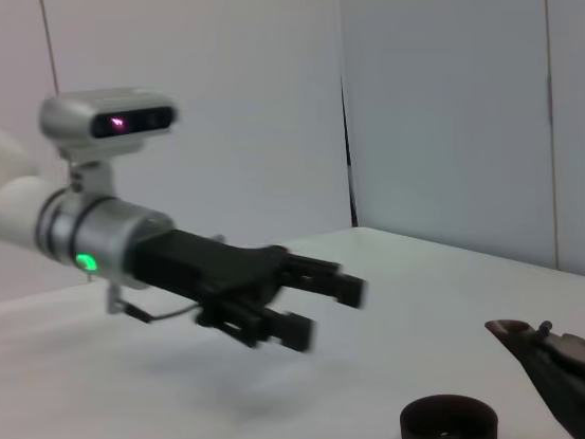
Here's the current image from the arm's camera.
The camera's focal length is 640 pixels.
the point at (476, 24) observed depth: 70.4 cm
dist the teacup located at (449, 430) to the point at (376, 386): 8.7 cm
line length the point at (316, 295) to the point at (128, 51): 38.7 cm
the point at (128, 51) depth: 80.0 cm
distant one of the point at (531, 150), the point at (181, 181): the point at (181, 181)
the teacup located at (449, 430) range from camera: 37.6 cm
